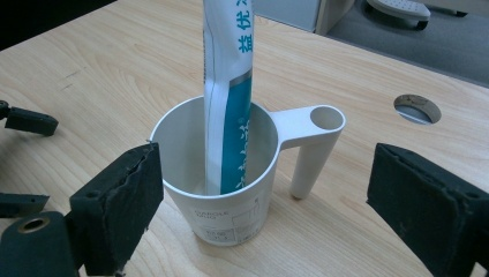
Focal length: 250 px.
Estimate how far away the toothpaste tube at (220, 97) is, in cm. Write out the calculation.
Real size ≈ 2.5 cm
Opposite edges: (204, 97), (250, 97)
Size in the image = 250 - 204 = 46 px
Depth = focal length * real size / size in the image = 250 * 2.5 / 46 = 13.6 cm
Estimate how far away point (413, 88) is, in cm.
30.9
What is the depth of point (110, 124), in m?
0.28
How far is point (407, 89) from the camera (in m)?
0.31
